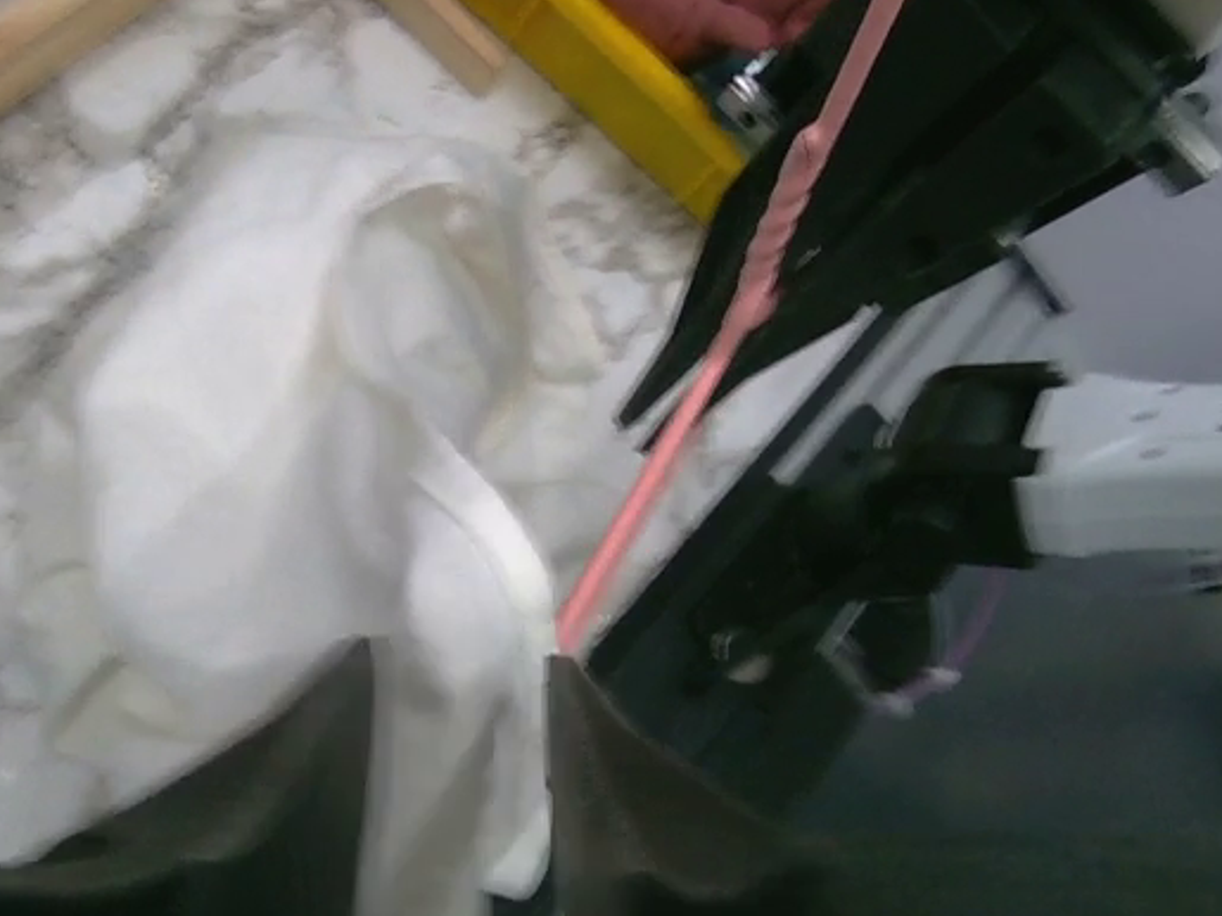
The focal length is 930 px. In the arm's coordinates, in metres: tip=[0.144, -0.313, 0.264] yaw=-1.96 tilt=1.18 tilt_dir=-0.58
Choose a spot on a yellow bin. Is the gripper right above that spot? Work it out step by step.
Yellow bin: at (558, 27)
Where the gripper would land: (223, 758)
Gap right in the picture: about 0.129 m
Gap up in the picture: about 0.364 m
Picture right, in the arm's axes = (cos(yaw), sin(yaw)) = (cos(-1.96), sin(-1.96)) = (-0.379, -0.925)
Picture up, in the arm's axes = (-sin(yaw), cos(yaw)) = (0.925, -0.379)
Move = gap right * picture right + gap up * picture up = 0.129 * (-0.379, -0.925) + 0.364 * (0.925, -0.379) = (0.288, -0.257) m
Target = tip + move = (0.144, -0.313) + (0.288, -0.257) = (0.432, -0.570) m
Length of the move = sqrt(0.288^2 + (-0.257)^2) = 0.386 m
Lined up (within 0.02 m)? 0.386 >= 0.02, so no
